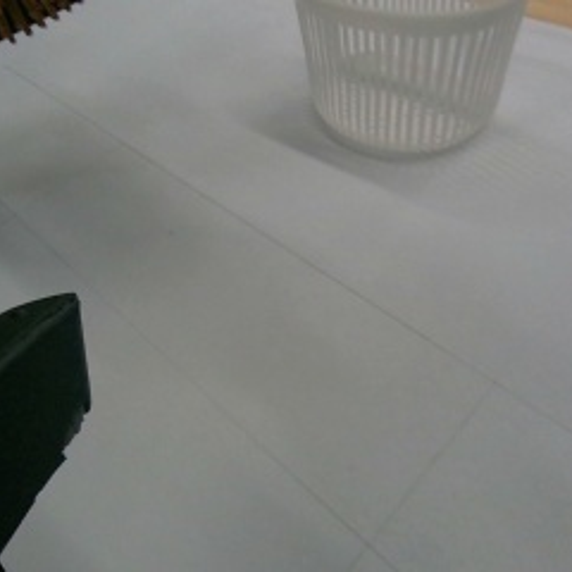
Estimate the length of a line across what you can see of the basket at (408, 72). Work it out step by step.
Physical size: about 11.9 cm
Opposite edges: (308, 77), (504, 77)
Apparent size = 504 - 308 = 196 px
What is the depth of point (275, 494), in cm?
22.1
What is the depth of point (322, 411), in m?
0.240
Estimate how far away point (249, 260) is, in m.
0.301
